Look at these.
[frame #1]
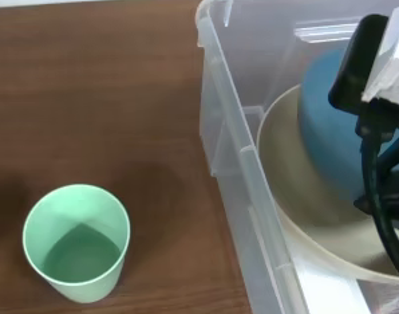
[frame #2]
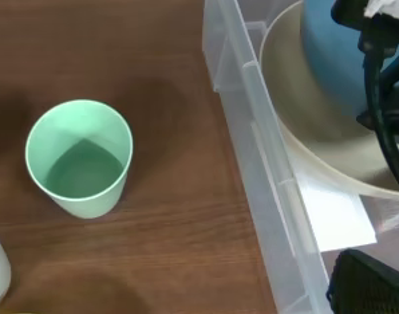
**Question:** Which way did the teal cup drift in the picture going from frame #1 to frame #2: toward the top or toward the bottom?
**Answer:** Toward the top.

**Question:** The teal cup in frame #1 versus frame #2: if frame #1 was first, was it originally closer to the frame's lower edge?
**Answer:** Yes.

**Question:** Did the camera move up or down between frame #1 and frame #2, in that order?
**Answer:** Down.

